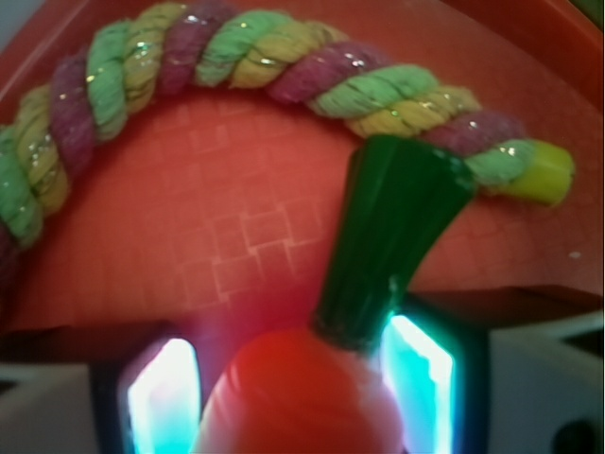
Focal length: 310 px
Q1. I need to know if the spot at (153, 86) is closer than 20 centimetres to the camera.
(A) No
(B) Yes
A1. (B)

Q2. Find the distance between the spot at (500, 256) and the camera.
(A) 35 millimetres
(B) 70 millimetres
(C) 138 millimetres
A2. (B)

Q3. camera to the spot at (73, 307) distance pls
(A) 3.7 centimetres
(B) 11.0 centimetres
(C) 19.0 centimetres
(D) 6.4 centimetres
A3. (D)

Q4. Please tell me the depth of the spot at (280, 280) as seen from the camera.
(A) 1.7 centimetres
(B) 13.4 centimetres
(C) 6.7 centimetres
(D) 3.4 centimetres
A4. (C)

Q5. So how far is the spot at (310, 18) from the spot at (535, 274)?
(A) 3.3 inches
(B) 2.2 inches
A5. (A)

